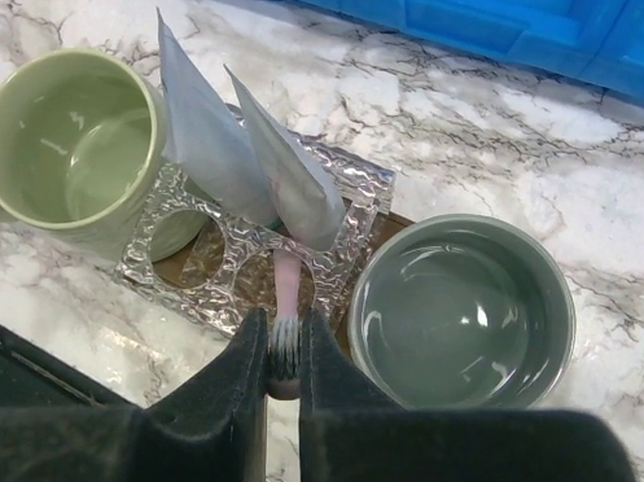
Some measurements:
Projected onto the approach axis, the distance from the fingertips to the green cup seen at <73, 130> comes to 17.1cm.
The sideways correction needed to align the end effector with the green cup seen at <73, 130> is 13.6cm to the left.
